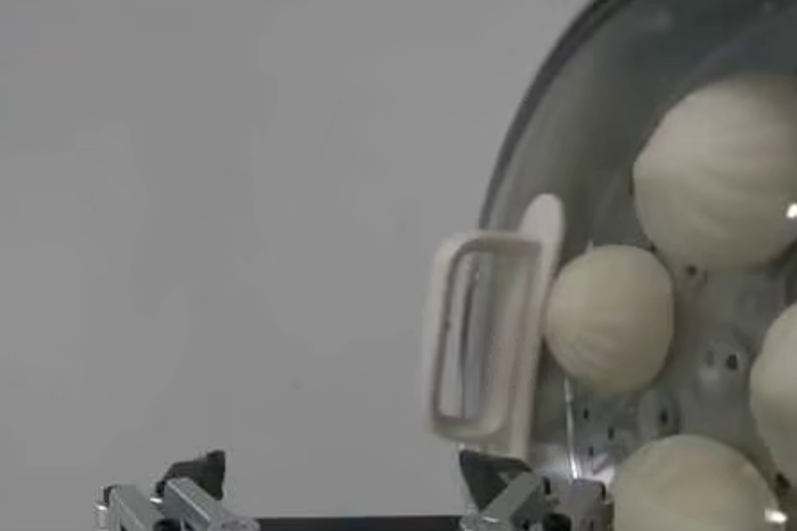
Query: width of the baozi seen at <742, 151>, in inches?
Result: 2.2 inches
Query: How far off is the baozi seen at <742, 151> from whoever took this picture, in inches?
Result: 8.2 inches
